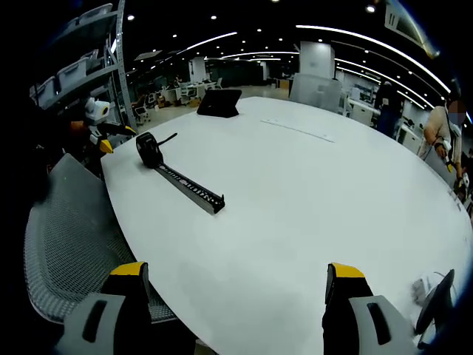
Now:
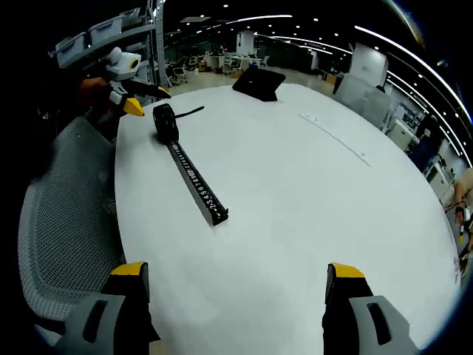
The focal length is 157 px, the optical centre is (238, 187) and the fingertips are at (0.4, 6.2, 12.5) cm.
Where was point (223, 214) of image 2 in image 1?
[220, 201]
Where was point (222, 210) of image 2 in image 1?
[218, 199]
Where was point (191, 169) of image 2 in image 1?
[183, 179]
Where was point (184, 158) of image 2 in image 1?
[173, 173]
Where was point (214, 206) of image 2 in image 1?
[211, 198]
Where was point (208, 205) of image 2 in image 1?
[206, 198]
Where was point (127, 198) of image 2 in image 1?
[127, 215]
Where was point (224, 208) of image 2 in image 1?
[219, 196]
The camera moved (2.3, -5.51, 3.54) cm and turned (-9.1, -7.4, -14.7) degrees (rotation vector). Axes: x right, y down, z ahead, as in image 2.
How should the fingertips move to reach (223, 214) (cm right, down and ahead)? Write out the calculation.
In image 1: (220, 201)
Lens distortion: small
With the camera's turn undone = (220, 201) rotated by (9.1, 7.4, 14.7) degrees = (240, 174)
Parallax in y = 174 - 214 = -40 px
Pixels from centre = 174 - 187 = -13 px
Depth = (focal length × move down - pixels from centre × move ahead) / parallax = (157 × (-5.51) - (-13) × 3.54) / (-40) = (-865.07 - (-46.02)) / (-40) = -819.05 / (-40) = 20.5 cm
Right of the camera = (x - centre x) × depth / focal length = (223 - 238) × 20.5 / 157 = -2.0 cm
Down from the camera = (y - centre y) × depth / focal length = (214 - 187) × 20.5 / 157 = 3.5 cm
From the fingertips = (right, down, depth) - fingertips = (-2.0, 3.5, 20.5) - (0.4, 6.2, 12.5) = (-2.4, -2.7, 8.0) cm
If I closed now, would that point be between the fingertips? no
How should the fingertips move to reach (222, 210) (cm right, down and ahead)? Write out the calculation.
In image 1: (218, 199)
Lens distortion: small
With the camera's turn undone = (218, 199) rotated by (9.1, 7.4, 14.7) degrees = (239, 171)
Parallax in y = 171 - 210 = -39 px
Pixels from centre = 171 - 187 = -16 px
Depth = (focal length × move down - pixels from centre × move ahead) / parallax = (157 × (-5.51) - (-16) × 3.54) / (-39) = (-865.07 - (-56.64)) / (-39) = -808.43 / (-39) = 20.7 cm
Right of the camera = (x - centre x) × depth / focal length = (222 - 238) × 20.7 / 157 = -2.1 cm
Down from the camera = (y - centre y) × depth / focal length = (210 - 187) × 20.7 / 157 = 3.0 cm
From the fingertips = (right, down, depth) - fingertips = (-2.1, 3.0, 20.7) - (0.4, 6.2, 12.5) = (-2.5, -3.2, 8.2) cm
If I closed now, would that point be between the fingertips? no
